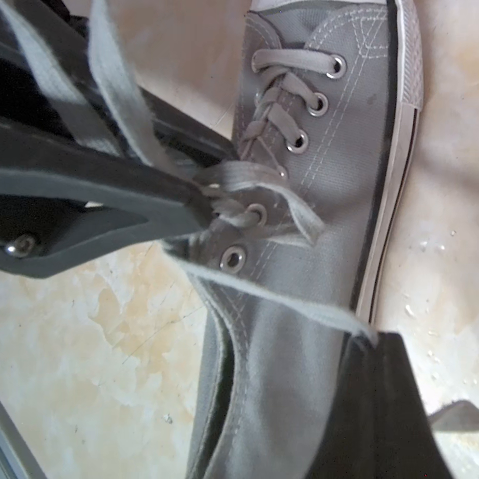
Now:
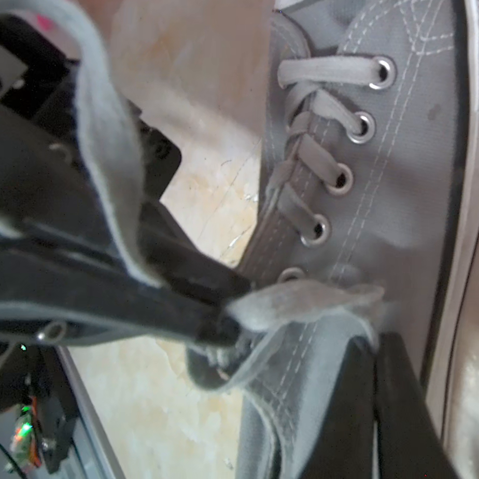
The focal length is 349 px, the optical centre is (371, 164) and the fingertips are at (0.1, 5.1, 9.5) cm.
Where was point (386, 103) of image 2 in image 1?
[338, 89]
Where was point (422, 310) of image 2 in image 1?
[357, 240]
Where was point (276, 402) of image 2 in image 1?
[235, 313]
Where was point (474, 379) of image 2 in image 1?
[392, 299]
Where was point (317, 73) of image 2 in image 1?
[287, 60]
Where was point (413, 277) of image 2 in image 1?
[351, 215]
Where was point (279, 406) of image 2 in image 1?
[237, 317]
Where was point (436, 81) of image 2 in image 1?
[374, 77]
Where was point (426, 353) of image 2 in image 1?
[359, 273]
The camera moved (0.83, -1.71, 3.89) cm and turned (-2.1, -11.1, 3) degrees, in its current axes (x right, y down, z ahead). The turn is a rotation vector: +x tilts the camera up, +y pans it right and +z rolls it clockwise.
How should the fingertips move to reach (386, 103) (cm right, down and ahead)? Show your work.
Match in image 1: (338, 89)
Lens distortion: small
With the camera's turn undone = (338, 89) rotated by (2.1, 11.1, -3) degrees = (402, 76)
Disparity in y = 76 - 103 = -27 px
Pixels from centre = 76 - 164 = -88 px
Depth = (focal length * move down - pixels from centre * move ahead) / disparity = (349 * (-1.71) - (-88) * 3.89) / (-27) = (-596.79 - (-342.32)) / (-27) = -254.47 / (-27) = 9.4 cm
Right of the camera = (x - centre x) * depth / focal length = (386 - 371) * 9.4 / 349 = 0.4 cm
Down from the camera = (y - centre y) * depth / focal length = (103 - 164) * 9.4 / 349 = -1.6 cm
From the fingertips = (right, down, depth) - fingertips = (0.4, -1.6, 9.4) - (0.1, 5.1, 9.5) = (0.3, -6.7, -0.1) cm
Between the fingers? no
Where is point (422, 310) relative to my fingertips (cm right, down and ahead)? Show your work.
Match in image 1: (357, 240)
Lens distortion: small
With the camera's turn undone = (357, 240) rotated by (2.1, 11.1, -3) degrees = (429, 226)
Disparity in y = 226 - 310 = -84 px
Pixels from centre = 226 - 164 = 62 px
Depth = (focal length * move down - pixels from centre * move ahead) / disparity = (349 * (-1.71) - 62 * 3.89) / (-84) = (-596.79 - 241.18) / (-84) = -837.97 / (-84) = 10.0 cm
Right of the camera ~ 1.5 cm
Down from the camera ~ 3.9 cm
From the fingertips = (right, down, depth) - fingertips = (1.5, 3.9, 10.0) - (0.1, 5.1, 9.5) = (1.4, -1.2, 0.5) cm
Between the fingers? maybe
